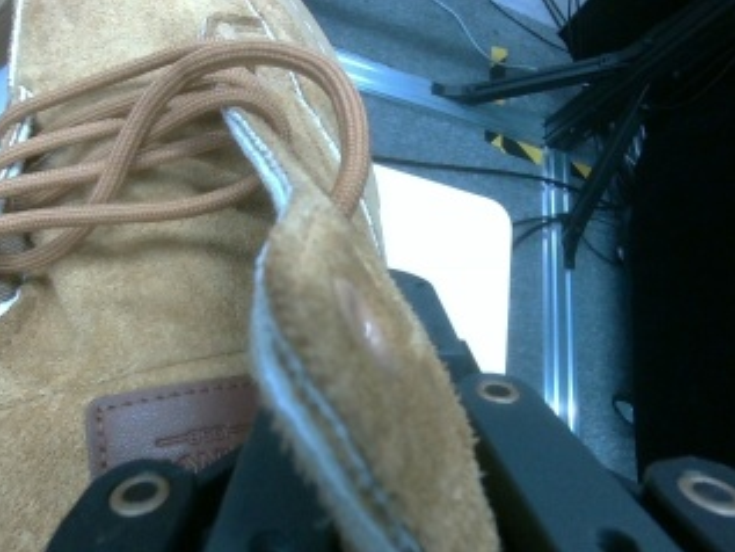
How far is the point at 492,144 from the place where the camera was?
1.400 m

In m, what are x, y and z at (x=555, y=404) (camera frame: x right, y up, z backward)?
(0.451, -0.312, -1.259)

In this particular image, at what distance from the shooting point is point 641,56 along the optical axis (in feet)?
3.874

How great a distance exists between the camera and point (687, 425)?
3.748 feet

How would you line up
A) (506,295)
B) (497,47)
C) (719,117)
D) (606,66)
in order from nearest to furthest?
(506,295) < (719,117) < (606,66) < (497,47)

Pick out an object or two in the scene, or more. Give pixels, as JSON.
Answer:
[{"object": "loose laces", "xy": [172, 147]}]

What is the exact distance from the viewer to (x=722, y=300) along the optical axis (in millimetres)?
1097

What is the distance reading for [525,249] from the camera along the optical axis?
134.5 cm

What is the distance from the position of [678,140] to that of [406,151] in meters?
0.636

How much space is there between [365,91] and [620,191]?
760 mm

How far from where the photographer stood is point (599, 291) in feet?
4.582

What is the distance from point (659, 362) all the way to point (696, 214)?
1.143 feet

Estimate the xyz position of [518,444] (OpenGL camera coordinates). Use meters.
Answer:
(0.019, -0.021, -0.066)

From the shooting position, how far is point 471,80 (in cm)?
145.2

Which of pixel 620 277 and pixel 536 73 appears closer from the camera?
pixel 536 73

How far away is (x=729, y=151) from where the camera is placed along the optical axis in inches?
43.91

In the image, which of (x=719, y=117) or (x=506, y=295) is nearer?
(x=506, y=295)

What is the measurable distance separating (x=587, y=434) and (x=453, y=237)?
3.323 feet
